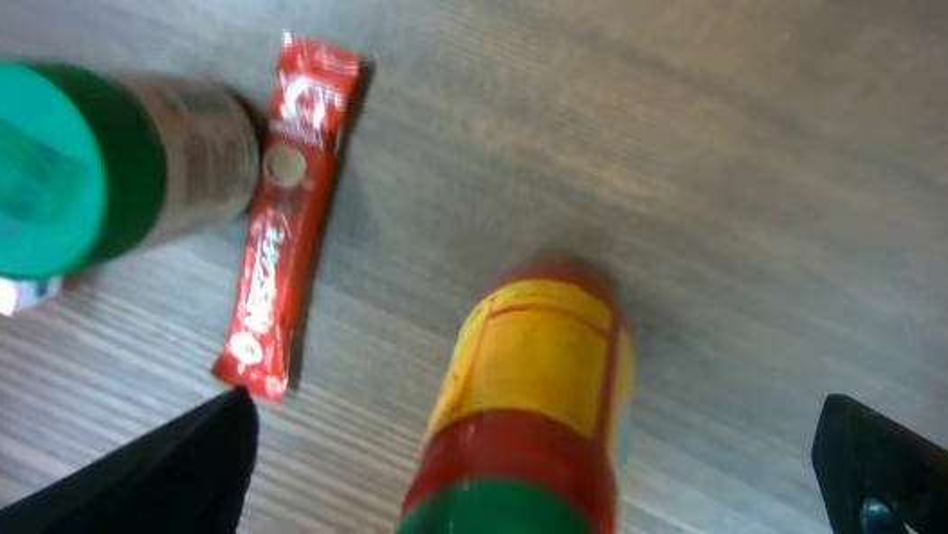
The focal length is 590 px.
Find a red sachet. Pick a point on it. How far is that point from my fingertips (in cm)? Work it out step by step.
Where the fingertips would meet: pixel (533, 422), depth ≈ 9.5 cm
Red sachet: pixel (287, 253), depth ≈ 24.2 cm
Ahead = object depth - fingertip depth = 24.2 - 9.5 = 14.7 cm
Right of the fingertips ≈ -10.3 cm
Down from the fingertips ≈ -1.6 cm
Total distance = √(ahead² + right² + down²) = √(14.7² + (-10.3)² + (-1.6)²) = 18.0 cm
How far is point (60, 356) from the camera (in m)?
0.274
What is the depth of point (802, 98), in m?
0.222
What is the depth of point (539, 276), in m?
0.210
